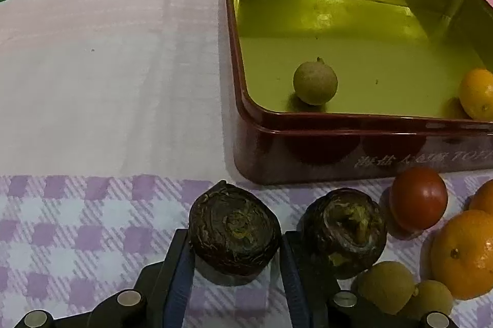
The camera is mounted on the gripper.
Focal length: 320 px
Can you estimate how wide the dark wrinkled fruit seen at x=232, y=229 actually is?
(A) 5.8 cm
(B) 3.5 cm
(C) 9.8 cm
B
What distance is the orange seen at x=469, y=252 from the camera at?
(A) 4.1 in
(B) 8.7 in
A
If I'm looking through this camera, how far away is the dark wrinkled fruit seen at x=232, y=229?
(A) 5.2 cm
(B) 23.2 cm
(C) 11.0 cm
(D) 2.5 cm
C
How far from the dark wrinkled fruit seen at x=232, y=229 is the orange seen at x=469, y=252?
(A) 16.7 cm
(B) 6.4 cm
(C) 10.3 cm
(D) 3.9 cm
C
